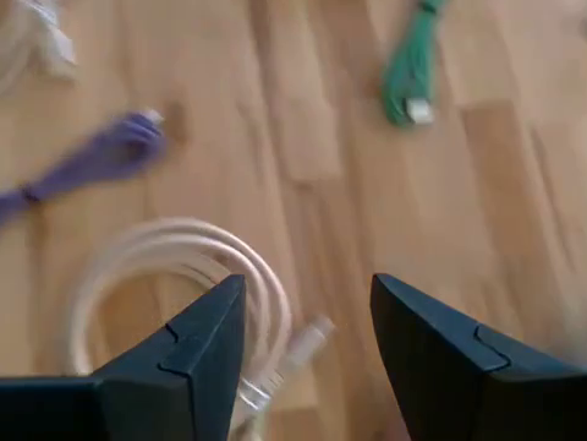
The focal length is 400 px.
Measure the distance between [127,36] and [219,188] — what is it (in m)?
0.14

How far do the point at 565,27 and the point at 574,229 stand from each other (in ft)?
0.47

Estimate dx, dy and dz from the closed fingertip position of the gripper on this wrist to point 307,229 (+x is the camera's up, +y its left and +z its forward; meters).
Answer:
(0.013, -0.003, 0.157)

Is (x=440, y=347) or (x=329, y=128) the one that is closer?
(x=440, y=347)

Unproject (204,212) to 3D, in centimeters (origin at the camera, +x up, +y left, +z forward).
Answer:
(0.5, 6.1, 26.8)

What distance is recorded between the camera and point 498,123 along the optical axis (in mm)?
277

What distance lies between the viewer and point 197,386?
0.197 feet

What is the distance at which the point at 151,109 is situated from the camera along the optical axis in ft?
0.91

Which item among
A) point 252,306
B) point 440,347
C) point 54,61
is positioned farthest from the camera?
point 54,61

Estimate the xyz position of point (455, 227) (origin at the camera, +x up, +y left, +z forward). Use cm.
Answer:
(-0.4, -10.7, 26.7)

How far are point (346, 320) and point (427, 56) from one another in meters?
0.19

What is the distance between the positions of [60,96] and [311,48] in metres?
0.18

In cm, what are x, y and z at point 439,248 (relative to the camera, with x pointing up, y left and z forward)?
(-1.8, -9.6, 26.5)

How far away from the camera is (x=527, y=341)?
0.841ft

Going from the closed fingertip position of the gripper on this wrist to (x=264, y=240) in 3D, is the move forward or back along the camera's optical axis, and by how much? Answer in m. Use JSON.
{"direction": "forward", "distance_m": 0.156}

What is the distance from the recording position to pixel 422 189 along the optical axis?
10.66 inches

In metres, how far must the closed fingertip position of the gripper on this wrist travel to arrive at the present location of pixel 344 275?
0.16

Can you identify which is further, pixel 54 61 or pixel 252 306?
pixel 54 61

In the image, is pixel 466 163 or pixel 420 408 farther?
pixel 466 163

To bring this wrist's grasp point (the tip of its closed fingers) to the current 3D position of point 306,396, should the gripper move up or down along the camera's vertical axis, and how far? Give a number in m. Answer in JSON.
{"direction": "down", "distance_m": 0.093}

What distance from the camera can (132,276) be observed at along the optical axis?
0.857ft

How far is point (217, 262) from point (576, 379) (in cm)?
23.2

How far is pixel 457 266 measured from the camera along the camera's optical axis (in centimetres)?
26.3

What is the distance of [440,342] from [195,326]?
0.146ft

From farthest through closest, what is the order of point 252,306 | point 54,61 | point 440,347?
1. point 54,61
2. point 252,306
3. point 440,347

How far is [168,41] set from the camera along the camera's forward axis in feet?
0.94

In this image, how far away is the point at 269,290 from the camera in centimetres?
25.4
